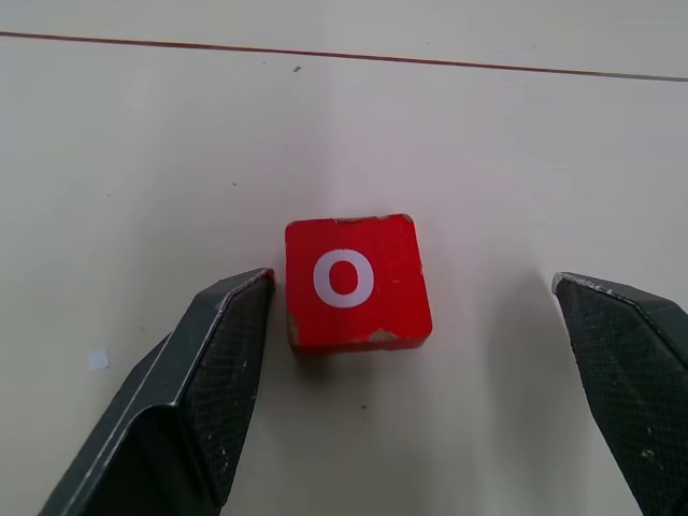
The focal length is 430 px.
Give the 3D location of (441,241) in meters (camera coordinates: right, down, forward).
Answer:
(0.027, -0.004, 0.112)

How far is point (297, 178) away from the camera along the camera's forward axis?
0.382 ft

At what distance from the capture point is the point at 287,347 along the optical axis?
0.326 feet

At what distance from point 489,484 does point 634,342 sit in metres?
0.044

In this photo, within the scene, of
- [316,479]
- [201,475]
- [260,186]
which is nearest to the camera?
[201,475]

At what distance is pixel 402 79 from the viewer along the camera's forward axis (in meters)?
0.133

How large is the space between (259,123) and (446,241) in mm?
63

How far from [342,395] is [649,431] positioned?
0.057 m

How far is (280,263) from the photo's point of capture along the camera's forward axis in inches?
4.24

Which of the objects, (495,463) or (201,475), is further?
(495,463)

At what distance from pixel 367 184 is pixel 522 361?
0.198 feet

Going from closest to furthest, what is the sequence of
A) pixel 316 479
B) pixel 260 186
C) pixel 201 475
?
pixel 201 475 → pixel 316 479 → pixel 260 186

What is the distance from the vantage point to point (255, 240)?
0.358 feet

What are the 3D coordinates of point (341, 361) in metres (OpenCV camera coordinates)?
(0.000, 0.024, 0.099)

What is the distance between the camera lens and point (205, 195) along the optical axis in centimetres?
11.2

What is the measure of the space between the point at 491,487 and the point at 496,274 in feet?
0.162

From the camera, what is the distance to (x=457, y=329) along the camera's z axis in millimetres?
103

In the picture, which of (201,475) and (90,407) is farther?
(90,407)

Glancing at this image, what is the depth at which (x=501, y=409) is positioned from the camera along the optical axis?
0.096 metres

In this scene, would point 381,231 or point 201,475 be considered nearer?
point 201,475

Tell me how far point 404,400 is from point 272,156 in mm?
73

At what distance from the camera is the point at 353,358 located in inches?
3.92

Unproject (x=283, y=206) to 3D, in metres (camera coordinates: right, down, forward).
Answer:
(-0.015, -0.014, 0.113)
